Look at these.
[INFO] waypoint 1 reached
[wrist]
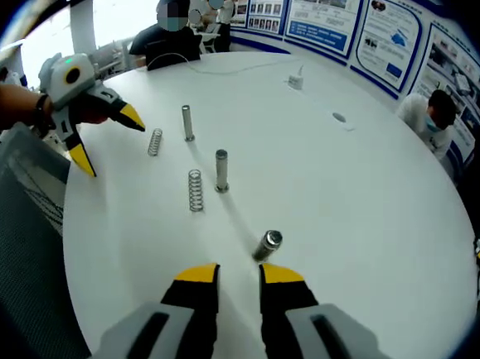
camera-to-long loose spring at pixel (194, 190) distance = 20.7 cm
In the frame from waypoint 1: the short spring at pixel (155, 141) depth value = 25.2 cm
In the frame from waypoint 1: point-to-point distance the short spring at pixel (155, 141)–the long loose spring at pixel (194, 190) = 11.8 cm
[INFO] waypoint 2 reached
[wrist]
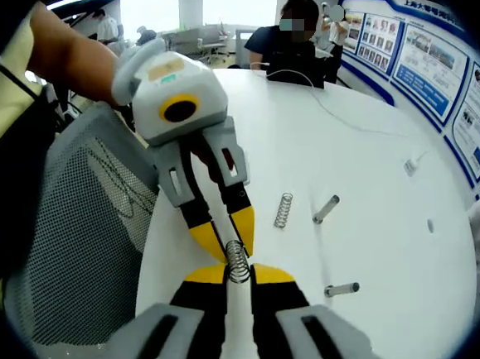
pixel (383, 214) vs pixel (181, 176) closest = pixel (181, 176)
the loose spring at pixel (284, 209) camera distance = 24.0 cm
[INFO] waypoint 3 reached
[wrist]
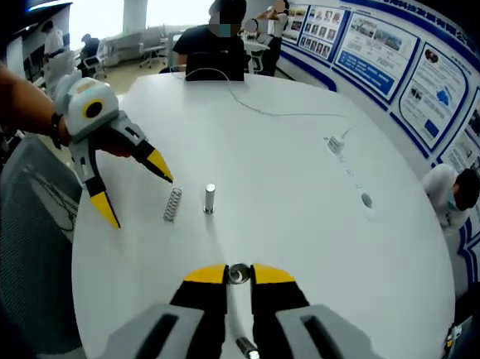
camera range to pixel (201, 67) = 52.3 cm
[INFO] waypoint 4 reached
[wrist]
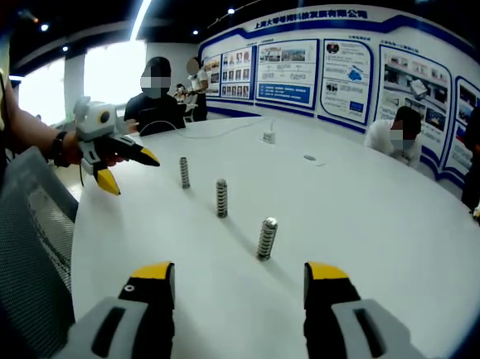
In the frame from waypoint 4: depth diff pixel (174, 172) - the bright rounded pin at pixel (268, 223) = 21.1 cm
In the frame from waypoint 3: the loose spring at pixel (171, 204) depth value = 24.9 cm
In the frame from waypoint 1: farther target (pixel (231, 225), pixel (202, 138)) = pixel (202, 138)
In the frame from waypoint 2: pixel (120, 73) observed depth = 8.4 cm
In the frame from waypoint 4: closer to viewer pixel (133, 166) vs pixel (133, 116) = pixel (133, 166)
